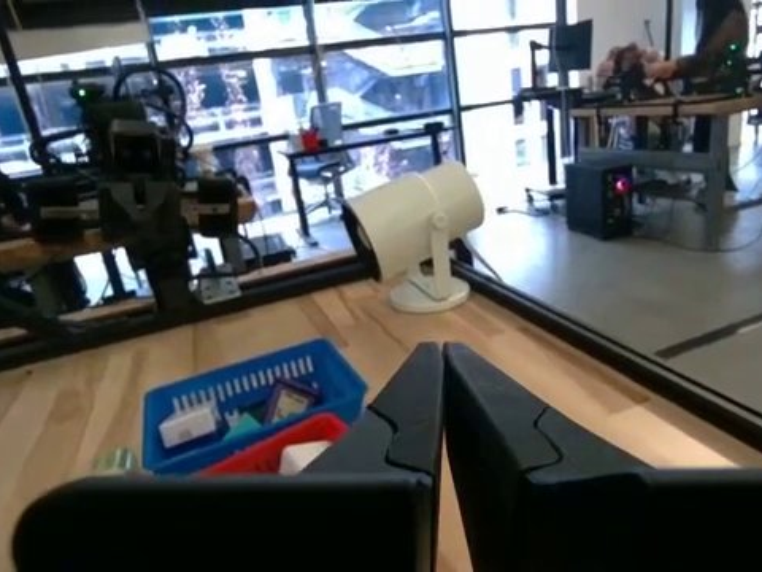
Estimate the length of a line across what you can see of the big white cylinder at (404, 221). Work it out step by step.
Real span ≈ 15.5 cm
Edges: (361, 243), (474, 186)
Span in the image = √((474 - 361)² + (243 - 186)²) = 127 px
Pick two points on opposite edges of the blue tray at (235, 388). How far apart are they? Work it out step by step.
Real span ≈ 15.6 cm
Edges: (143, 440), (357, 373)
Span in the image = √((357 - 143)² + (440 - 373)²) = 224 px
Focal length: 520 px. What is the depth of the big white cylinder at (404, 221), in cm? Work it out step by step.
Distance from the camera = focal length × real span / span in the image = 520 × 15.5 / 127 = 63.5 cm
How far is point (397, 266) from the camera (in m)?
0.605
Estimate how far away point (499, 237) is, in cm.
374.7
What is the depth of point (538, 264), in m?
3.155
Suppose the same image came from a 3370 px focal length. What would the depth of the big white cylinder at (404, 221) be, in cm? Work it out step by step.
Distance from the camera = focal length × real span / span in the image = 3370 × 15.5 / 127 = 411.3 cm
